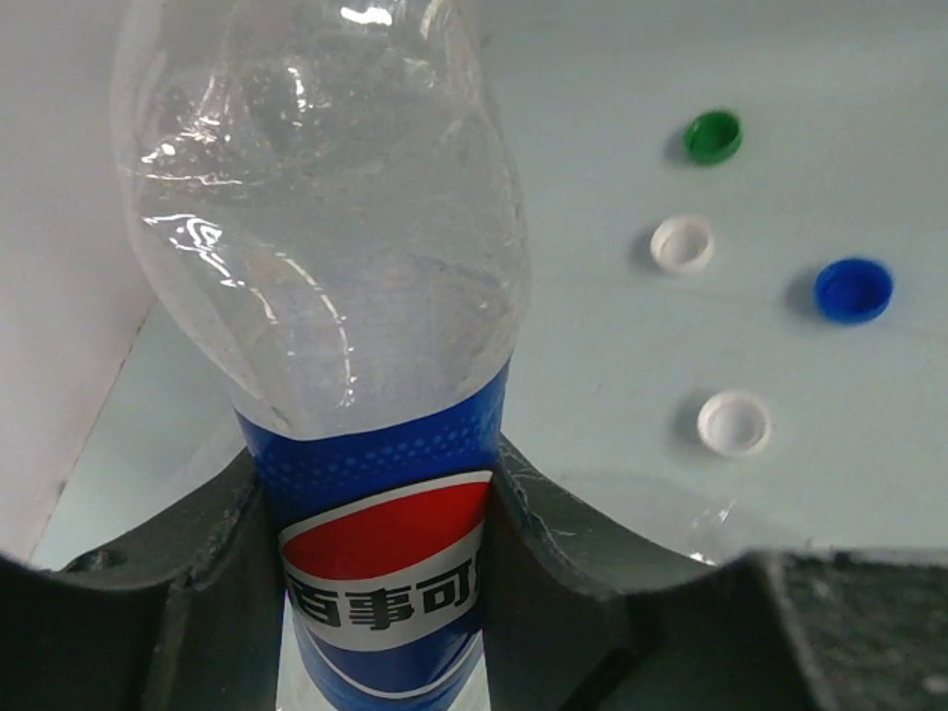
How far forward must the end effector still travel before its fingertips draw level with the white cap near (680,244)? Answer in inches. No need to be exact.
8 in from the fingertips.
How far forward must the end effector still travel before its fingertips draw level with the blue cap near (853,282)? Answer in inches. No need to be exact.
5 in from the fingertips.
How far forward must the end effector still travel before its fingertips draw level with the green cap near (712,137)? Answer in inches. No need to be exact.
10 in from the fingertips.
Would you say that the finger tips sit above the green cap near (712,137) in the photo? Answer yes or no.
No.
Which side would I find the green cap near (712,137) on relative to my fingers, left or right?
The green cap near (712,137)? right.
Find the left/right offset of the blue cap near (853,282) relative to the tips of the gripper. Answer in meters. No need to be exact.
My estimate is 0.22 m to the right.
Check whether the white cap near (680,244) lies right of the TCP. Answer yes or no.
yes
